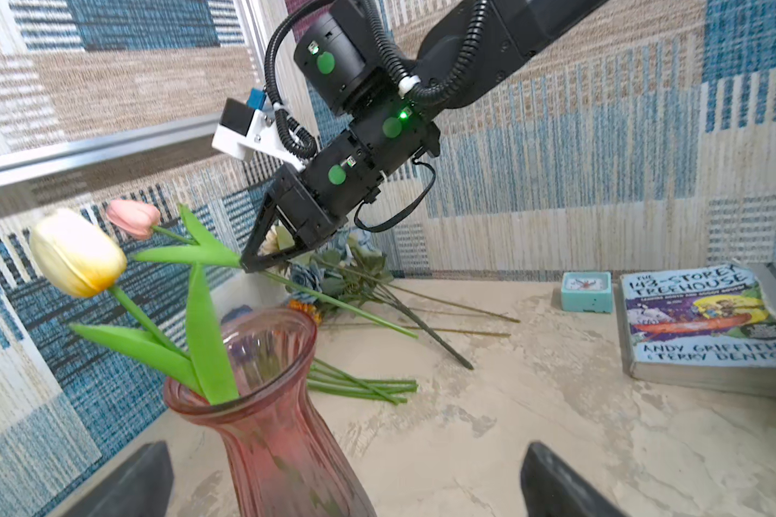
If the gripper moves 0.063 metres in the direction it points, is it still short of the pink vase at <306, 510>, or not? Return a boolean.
true

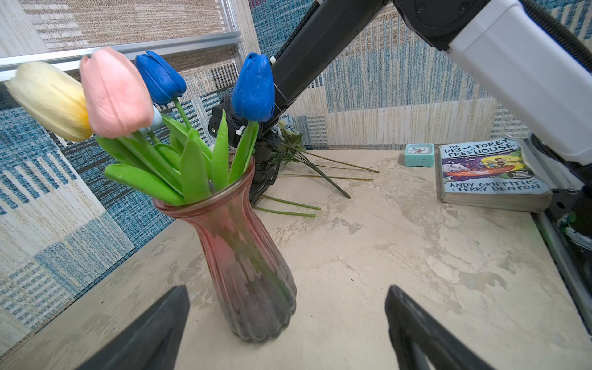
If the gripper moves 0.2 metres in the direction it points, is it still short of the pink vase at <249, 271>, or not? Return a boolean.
false

